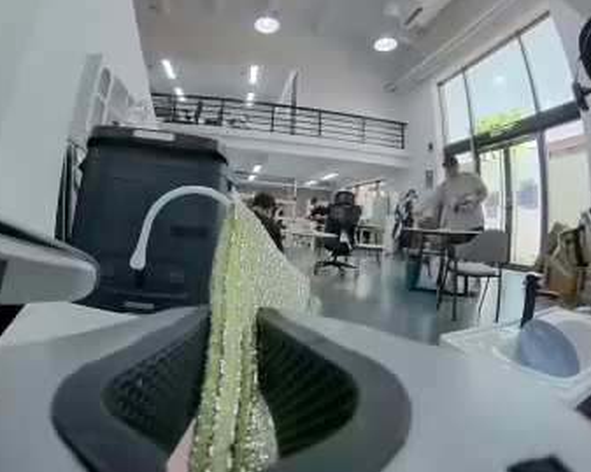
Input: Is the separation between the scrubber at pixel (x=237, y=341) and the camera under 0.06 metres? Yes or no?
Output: no
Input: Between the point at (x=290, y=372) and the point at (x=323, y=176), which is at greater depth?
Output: The point at (x=323, y=176) is deeper.
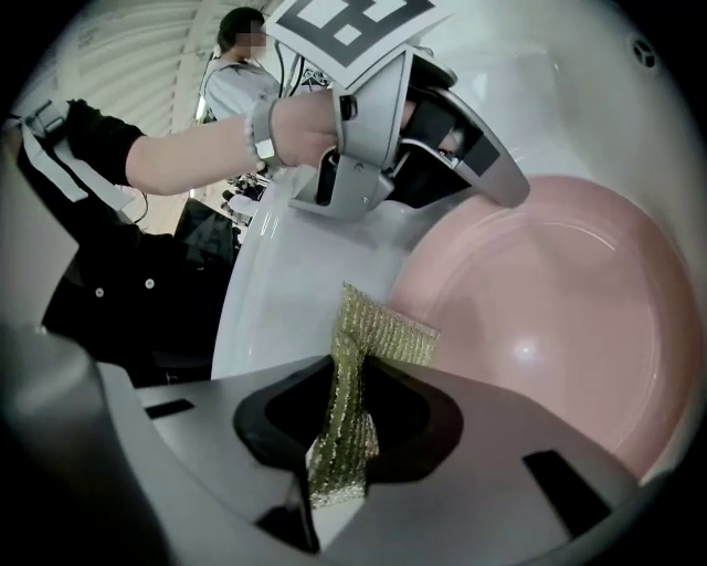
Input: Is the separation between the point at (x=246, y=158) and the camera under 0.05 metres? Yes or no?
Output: no
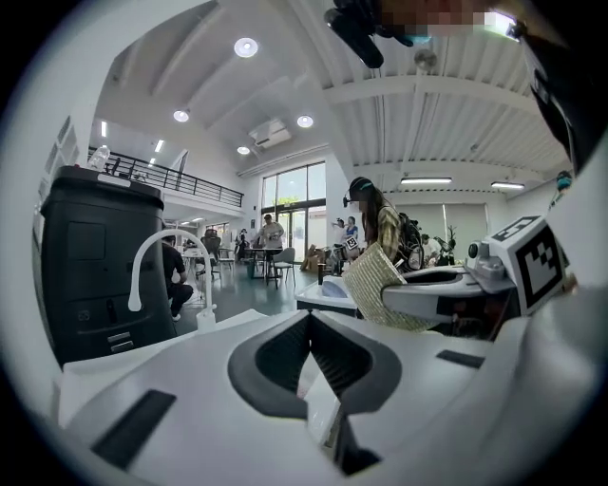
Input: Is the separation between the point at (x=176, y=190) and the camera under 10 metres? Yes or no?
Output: yes
